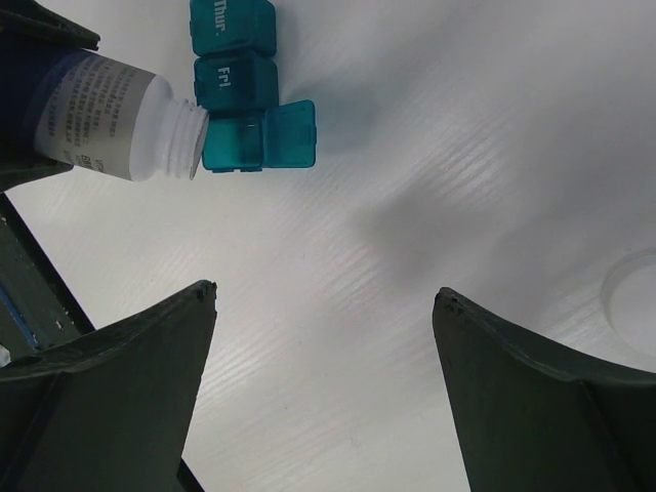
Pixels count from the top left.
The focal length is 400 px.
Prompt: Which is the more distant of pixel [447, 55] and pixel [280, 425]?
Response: Pixel [280, 425], I'd say.

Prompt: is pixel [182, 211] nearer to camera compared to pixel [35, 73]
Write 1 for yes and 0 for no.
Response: 0

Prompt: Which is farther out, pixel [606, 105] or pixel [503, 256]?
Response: That would be pixel [503, 256].

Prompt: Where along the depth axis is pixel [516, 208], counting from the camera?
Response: The depth is 17.7 cm.

